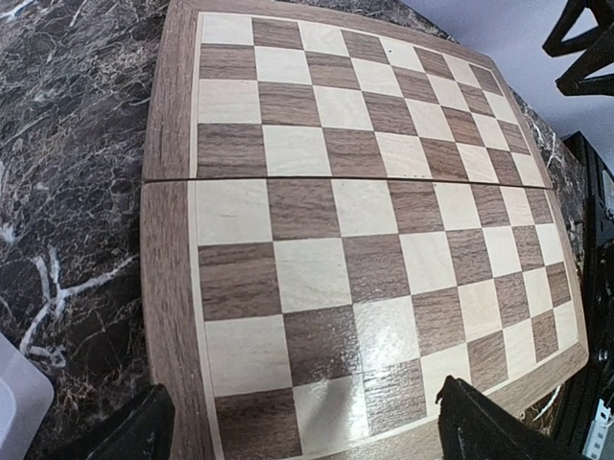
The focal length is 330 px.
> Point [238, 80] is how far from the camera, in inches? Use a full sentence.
The camera sees point [238, 80] at a depth of 6.2 in.
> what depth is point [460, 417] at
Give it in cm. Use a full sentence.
In camera coordinates, point [460, 417] has a depth of 7.7 cm.
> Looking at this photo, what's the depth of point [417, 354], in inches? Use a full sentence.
The estimated depth of point [417, 354] from the camera is 5.4 in.
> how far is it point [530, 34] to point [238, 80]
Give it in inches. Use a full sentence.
A straight line from point [530, 34] to point [238, 80] would be 14.6 in long.
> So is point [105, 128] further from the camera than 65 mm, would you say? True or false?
True.
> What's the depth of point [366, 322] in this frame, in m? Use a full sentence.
Point [366, 322] sits 0.135 m from the camera.
